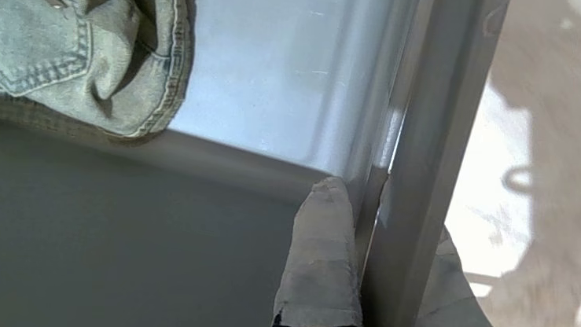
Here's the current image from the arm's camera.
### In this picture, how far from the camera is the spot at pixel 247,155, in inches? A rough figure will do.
I'd estimate 13 in.

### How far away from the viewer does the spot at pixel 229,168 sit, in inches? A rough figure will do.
Roughly 13 in.

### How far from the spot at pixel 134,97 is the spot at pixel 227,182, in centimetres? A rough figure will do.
8 cm

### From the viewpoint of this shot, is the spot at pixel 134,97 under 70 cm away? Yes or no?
yes

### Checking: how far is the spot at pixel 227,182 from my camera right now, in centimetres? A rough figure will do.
The spot at pixel 227,182 sits about 32 cm away.

